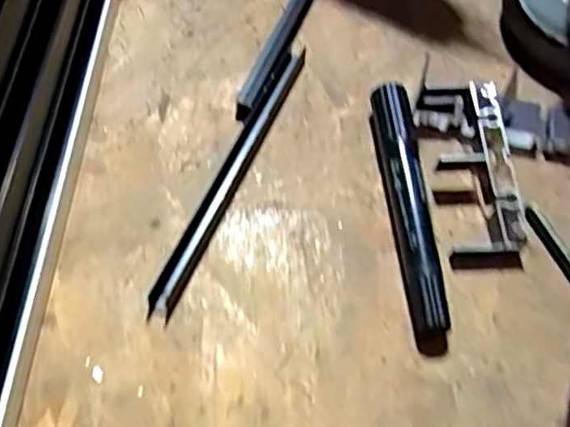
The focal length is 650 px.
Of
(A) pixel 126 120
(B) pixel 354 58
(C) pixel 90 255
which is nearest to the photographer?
(C) pixel 90 255

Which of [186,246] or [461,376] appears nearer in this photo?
[461,376]

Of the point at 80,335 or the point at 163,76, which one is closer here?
the point at 80,335

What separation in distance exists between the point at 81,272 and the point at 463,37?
27.2cm

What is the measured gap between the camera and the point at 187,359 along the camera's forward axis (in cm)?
27.4

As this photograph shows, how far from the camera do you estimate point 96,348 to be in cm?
27.5

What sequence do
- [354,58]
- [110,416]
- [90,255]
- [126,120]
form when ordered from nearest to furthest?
[110,416]
[90,255]
[126,120]
[354,58]

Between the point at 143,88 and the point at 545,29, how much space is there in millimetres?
239

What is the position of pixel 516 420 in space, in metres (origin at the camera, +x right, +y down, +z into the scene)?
(0.095, 0.085, 0.265)

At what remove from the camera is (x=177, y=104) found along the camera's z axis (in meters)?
0.36

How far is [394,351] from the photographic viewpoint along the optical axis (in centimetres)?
28.1

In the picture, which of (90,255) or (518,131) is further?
(518,131)

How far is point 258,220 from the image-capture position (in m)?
0.32

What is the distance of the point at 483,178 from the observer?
1.065 feet

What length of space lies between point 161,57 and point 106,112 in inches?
2.06

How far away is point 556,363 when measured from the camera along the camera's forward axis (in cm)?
27.9

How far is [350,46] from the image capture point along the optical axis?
1.307 ft

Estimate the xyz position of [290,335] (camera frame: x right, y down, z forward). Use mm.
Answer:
(2, 53, 282)

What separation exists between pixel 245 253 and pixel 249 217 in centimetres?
2.2

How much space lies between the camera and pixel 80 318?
28.3 centimetres

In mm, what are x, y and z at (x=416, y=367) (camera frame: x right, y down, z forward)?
(56, 66, 277)

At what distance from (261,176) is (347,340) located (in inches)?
3.91

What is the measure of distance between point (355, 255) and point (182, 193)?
0.09 meters
